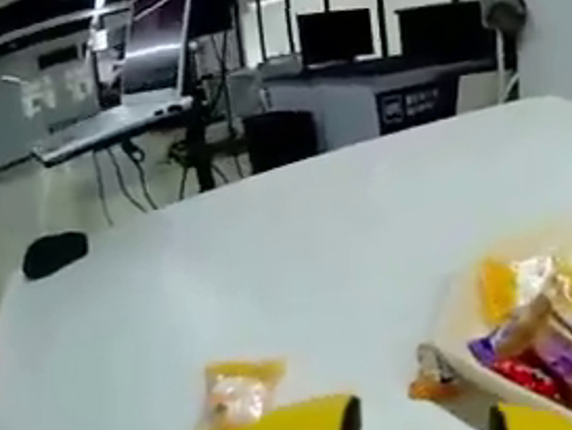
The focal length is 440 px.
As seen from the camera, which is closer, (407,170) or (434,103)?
(407,170)

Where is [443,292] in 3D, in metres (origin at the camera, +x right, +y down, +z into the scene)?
(0.112, 0.058, 0.302)

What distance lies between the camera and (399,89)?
2.125 m

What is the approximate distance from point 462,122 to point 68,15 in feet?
22.520

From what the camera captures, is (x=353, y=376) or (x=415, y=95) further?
(x=415, y=95)

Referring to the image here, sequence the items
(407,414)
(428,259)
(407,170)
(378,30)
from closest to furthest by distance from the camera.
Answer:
(407,414) → (428,259) → (407,170) → (378,30)

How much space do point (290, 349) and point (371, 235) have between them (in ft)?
0.551

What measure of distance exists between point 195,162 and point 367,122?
1469mm

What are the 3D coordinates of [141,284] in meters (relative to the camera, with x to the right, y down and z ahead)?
(-0.146, 0.066, 0.417)

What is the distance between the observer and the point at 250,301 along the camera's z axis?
1.149 feet

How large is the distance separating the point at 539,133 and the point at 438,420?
0.630m

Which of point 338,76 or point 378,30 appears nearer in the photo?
point 338,76

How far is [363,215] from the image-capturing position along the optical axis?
0.467 meters

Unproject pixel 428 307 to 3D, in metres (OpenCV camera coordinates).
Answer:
(0.097, 0.065, 0.289)

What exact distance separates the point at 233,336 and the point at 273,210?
243 mm

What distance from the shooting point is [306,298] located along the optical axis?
336 millimetres

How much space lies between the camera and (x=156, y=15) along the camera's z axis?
0.755 metres

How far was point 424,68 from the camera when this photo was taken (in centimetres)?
217.1

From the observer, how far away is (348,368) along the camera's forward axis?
254 millimetres

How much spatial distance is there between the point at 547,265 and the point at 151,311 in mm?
314

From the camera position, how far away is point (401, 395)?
22.1cm

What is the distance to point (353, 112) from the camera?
2.251 m

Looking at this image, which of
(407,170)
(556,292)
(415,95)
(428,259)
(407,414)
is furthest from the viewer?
(415,95)
